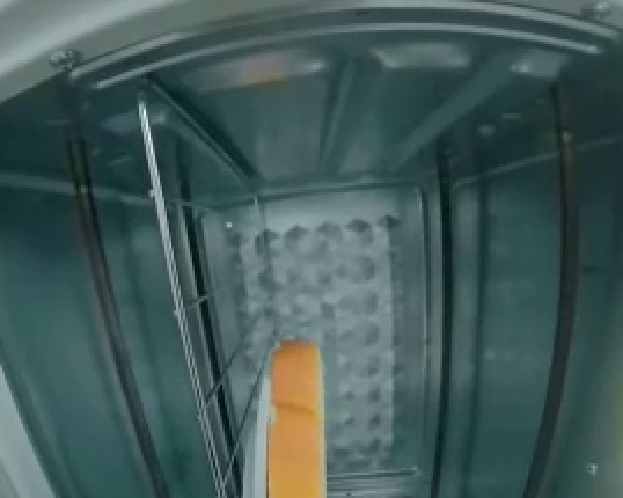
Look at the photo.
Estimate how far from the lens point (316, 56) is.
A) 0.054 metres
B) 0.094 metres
B) 0.094 metres
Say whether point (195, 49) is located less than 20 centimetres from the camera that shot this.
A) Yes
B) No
A) Yes
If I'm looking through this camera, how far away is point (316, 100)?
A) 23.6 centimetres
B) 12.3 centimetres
B) 12.3 centimetres
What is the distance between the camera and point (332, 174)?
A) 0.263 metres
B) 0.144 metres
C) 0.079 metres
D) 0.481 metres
A) 0.263 metres
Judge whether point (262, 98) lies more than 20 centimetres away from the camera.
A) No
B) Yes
A) No
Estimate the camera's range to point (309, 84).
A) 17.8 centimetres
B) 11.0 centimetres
B) 11.0 centimetres
